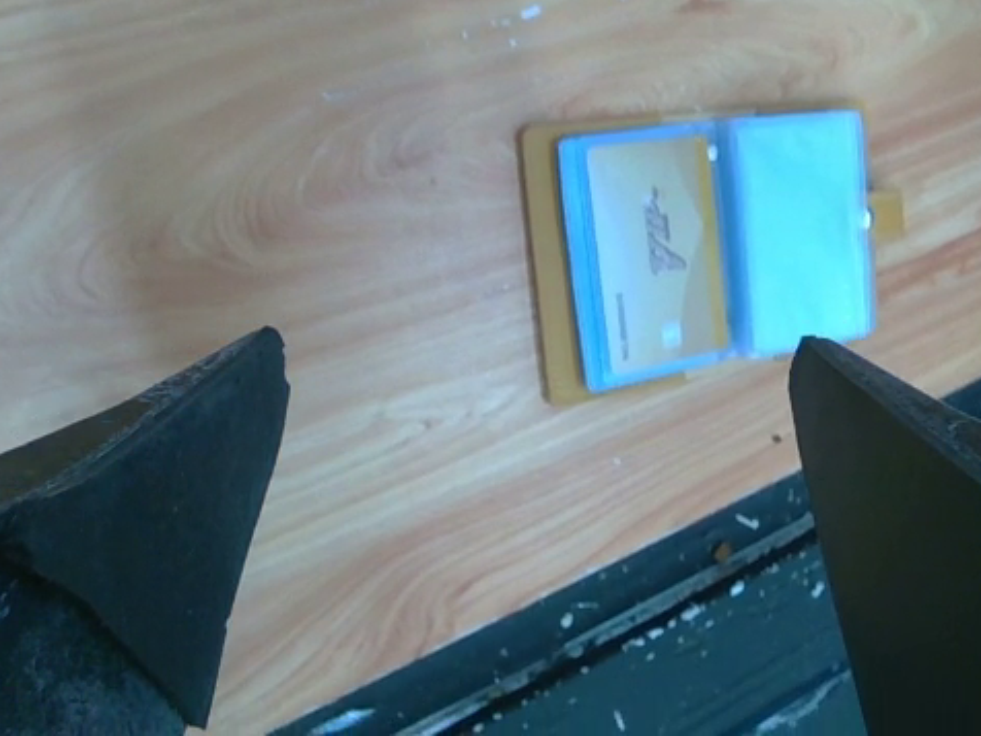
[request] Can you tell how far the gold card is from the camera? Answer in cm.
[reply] 33.7 centimeters
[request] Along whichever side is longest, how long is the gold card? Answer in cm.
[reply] 8.5 centimeters
